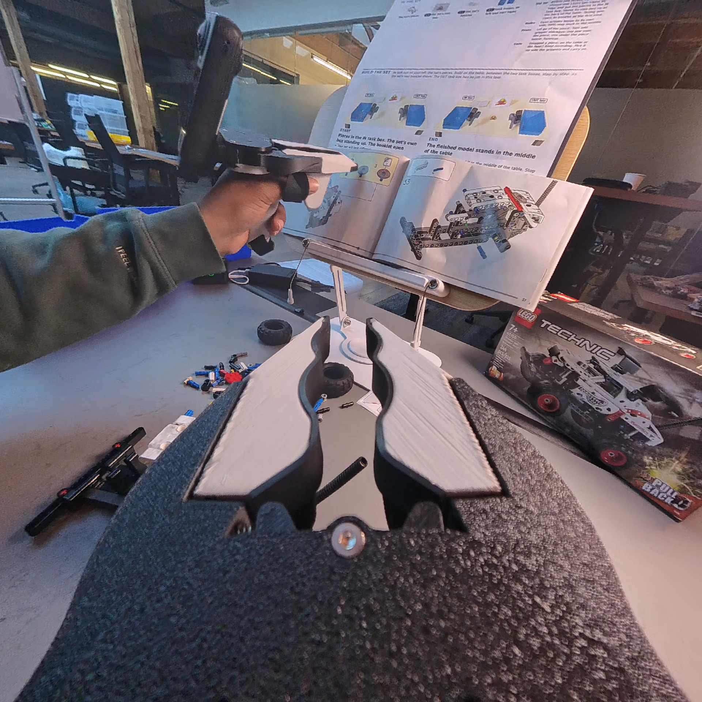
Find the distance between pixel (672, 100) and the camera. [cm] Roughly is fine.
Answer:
236 centimetres
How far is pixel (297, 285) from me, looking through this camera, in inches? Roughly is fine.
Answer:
29 inches
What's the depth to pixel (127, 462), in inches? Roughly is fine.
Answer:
10 inches
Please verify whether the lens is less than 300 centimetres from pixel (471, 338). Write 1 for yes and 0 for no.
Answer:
1
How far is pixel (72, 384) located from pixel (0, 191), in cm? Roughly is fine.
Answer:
502 centimetres
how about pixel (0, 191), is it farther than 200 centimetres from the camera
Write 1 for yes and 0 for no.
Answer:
1
